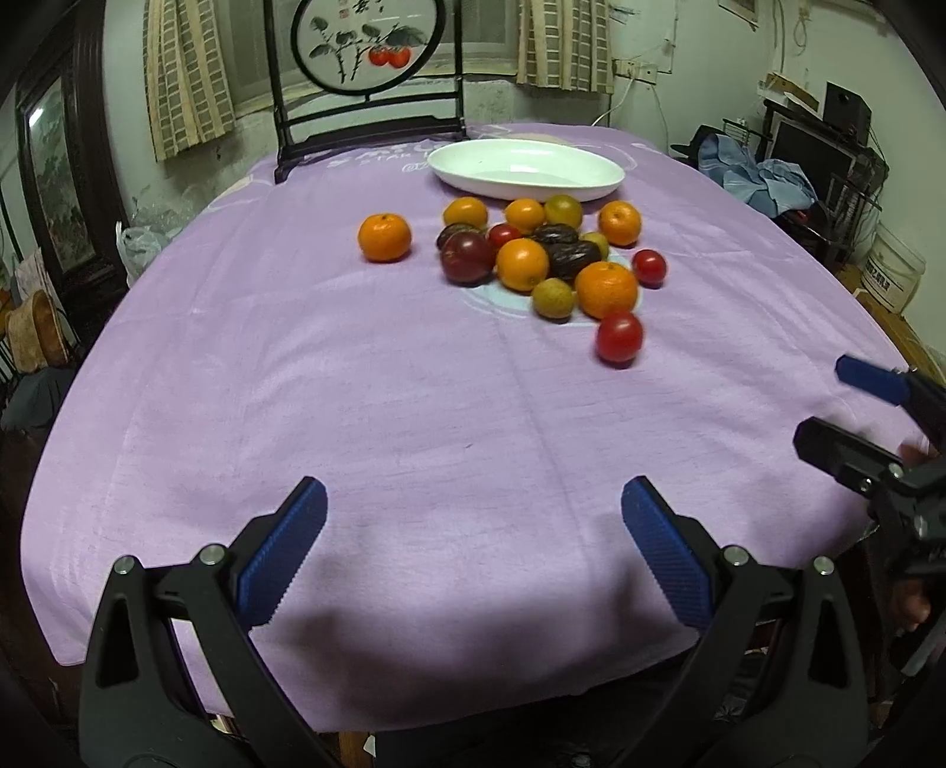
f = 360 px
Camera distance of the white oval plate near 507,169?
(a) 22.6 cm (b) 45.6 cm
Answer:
(b)
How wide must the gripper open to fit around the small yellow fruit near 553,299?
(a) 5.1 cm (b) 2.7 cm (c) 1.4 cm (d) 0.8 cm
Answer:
(b)
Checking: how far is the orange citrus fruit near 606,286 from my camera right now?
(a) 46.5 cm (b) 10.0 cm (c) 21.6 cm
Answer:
(c)
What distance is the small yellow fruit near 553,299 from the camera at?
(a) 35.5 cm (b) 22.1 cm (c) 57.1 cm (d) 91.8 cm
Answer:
(b)
